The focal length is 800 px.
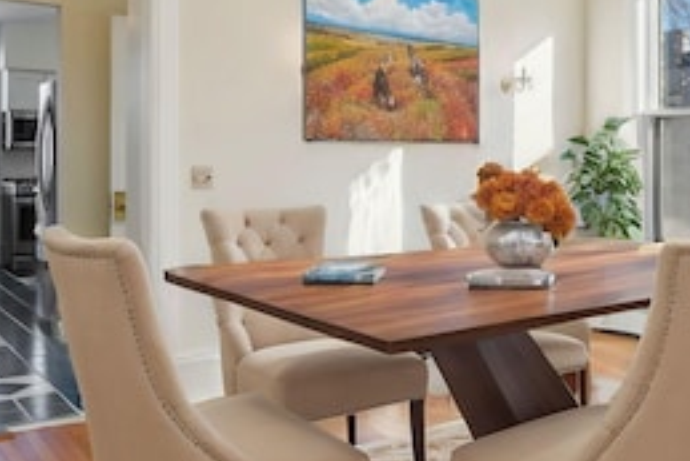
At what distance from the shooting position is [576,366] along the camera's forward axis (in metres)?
3.03

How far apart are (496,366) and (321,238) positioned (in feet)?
3.91

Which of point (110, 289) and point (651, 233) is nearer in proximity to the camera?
point (110, 289)

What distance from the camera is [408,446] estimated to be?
3.32m

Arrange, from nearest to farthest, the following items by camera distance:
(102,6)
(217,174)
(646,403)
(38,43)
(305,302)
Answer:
(646,403) < (305,302) < (217,174) < (102,6) < (38,43)

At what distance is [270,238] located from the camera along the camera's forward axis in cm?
312

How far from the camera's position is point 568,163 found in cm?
540

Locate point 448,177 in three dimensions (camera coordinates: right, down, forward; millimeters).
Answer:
(643, -334, 4835)

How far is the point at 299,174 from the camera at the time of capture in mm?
4269

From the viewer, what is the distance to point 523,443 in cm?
182

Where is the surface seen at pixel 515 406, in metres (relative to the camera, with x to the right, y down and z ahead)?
(0.46, 0.46, 2.16)

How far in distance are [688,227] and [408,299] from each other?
3658 mm

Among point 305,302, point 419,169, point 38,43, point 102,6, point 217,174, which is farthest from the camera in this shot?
point 38,43

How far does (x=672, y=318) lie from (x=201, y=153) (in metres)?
2.91

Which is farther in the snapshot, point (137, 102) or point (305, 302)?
point (137, 102)

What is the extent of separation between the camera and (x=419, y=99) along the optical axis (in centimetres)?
465

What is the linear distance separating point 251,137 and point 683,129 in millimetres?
2823

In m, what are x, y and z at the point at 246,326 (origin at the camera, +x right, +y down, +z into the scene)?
(-0.35, 0.34, 2.96)

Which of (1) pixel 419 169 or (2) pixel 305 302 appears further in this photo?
(1) pixel 419 169

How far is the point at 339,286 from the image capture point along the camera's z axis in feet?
7.19

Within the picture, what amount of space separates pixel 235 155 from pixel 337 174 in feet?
2.03

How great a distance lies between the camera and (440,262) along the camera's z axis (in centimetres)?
271

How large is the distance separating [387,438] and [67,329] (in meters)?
1.98
